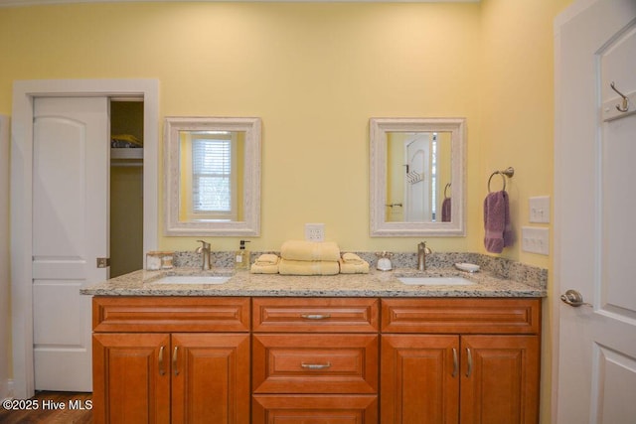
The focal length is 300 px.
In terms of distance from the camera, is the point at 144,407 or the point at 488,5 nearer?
the point at 144,407

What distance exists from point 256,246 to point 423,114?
4.48 feet

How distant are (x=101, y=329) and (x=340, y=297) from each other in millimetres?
1103

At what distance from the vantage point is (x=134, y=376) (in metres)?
1.35

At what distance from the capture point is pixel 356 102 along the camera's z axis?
1897 mm

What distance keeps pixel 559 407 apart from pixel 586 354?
0.30 m

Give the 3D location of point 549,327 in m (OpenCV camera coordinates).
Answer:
(1.03, 0.51, 1.32)

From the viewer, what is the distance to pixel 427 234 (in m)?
1.88

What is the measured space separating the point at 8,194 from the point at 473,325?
2855 millimetres

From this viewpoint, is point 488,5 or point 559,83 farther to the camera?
point 488,5

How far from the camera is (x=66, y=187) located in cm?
197

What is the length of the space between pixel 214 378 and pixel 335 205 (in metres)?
1.14

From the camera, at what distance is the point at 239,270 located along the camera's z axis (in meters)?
1.80

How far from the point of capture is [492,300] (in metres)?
1.35

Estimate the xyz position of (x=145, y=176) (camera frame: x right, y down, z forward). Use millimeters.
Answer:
(-1096, -227, 1876)

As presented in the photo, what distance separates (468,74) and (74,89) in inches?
100

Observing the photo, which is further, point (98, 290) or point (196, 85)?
point (196, 85)

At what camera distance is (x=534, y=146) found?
142 centimetres

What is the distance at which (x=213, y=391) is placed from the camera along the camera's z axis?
1.33 metres

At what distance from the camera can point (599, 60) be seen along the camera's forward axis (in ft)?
3.55

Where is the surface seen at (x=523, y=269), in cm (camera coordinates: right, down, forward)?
(102, 29, 147)
